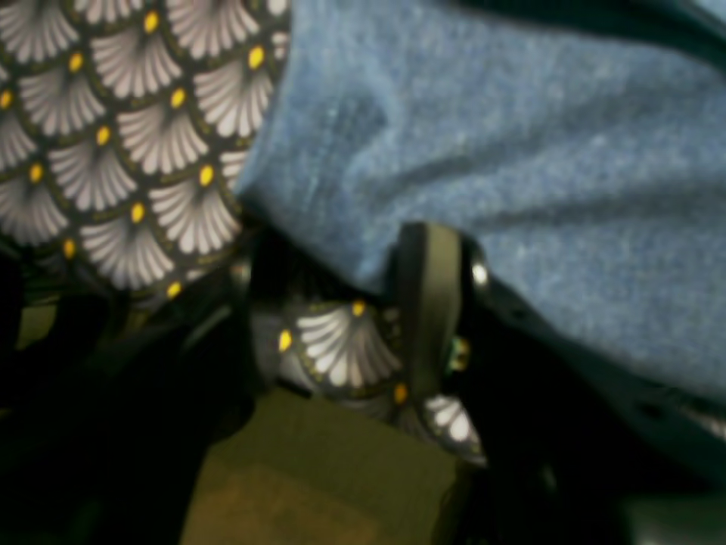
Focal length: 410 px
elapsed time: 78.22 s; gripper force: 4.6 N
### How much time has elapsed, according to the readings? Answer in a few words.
78.22 s

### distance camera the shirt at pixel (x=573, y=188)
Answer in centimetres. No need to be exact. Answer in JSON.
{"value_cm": 11}

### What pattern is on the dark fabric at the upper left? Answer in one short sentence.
It has rows of pale fan shapes with small yellow dots.

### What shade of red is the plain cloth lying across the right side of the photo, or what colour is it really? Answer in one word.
Blue

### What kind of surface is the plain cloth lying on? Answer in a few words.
a patterned fabric surface

